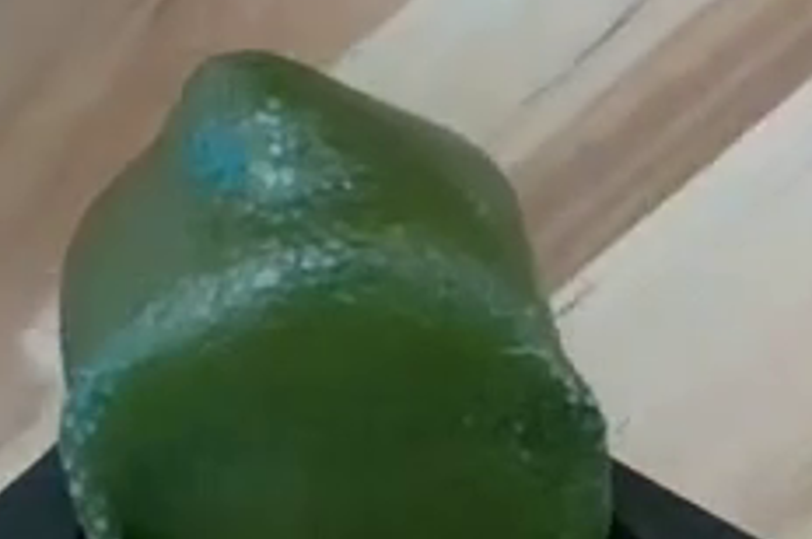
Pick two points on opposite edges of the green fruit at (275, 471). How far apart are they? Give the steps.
Physical size: about 4.0 cm
Endpoints: (75, 500), (605, 424)
Apparent size = sqrt((605 - 75)^2 + (500 - 424)^2) = 535 px
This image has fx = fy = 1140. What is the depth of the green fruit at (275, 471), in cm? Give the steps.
Depth = focal length * physical size / apparent size = 1140 * 4.0 / 535 = 8.5 cm
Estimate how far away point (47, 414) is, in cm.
14.3
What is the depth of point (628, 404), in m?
0.157
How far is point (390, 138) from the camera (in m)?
0.100
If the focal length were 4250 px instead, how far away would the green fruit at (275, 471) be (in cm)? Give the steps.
Depth = focal length * physical size / apparent size = 4250 * 4.0 / 535 = 31.8 cm
